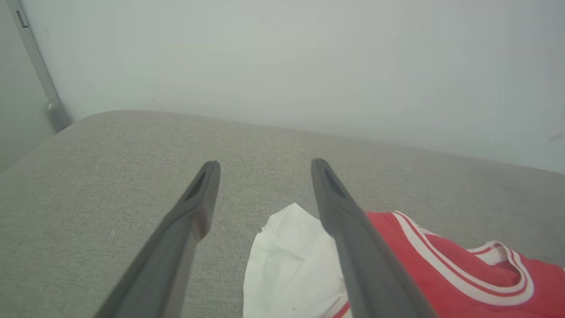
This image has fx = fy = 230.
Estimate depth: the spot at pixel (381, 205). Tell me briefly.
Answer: Approximately 30.4 cm.
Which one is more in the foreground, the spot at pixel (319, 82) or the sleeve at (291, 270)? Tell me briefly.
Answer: the sleeve at (291, 270)
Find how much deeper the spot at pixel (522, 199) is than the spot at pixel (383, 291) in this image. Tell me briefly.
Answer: Around 31.1 cm deeper.
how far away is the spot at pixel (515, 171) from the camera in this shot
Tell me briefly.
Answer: 44.6 cm.
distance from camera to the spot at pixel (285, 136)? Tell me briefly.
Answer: It's roughly 41.7 cm from the lens.
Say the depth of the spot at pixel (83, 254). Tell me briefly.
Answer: The depth is 20.4 cm.
